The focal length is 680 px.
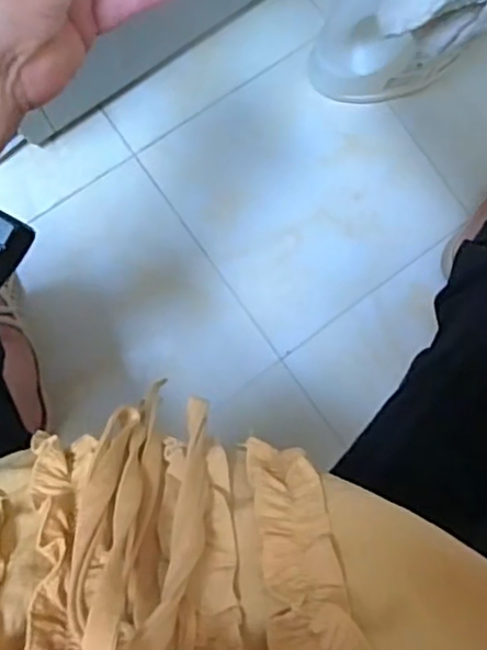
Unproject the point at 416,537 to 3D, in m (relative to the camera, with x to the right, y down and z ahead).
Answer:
(0.064, 0.077, 0.254)

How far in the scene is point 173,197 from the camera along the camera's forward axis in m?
0.82

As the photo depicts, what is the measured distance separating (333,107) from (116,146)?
0.28 meters

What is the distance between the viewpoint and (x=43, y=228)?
0.79 meters

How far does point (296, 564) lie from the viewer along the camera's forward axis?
9.84 inches

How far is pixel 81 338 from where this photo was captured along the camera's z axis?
2.676ft

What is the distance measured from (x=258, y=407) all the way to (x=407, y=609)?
58.1 cm

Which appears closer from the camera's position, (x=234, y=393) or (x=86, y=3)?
(x=86, y=3)

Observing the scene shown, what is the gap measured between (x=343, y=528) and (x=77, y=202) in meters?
0.63

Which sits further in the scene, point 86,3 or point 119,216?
point 119,216

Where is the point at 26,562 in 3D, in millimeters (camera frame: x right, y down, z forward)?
(-70, 76, 229)

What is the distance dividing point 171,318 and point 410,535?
59.8 centimetres

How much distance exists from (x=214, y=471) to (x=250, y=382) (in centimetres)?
54.0

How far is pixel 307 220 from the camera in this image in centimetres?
82.9

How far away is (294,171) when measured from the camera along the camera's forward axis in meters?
0.83

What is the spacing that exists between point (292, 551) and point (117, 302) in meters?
0.60

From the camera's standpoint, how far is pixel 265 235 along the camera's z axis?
82.9cm

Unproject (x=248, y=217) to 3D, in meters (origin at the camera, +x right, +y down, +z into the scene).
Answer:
(0.007, -0.135, 0.829)

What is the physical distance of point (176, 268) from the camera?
0.83 m

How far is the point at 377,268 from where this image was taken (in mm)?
828
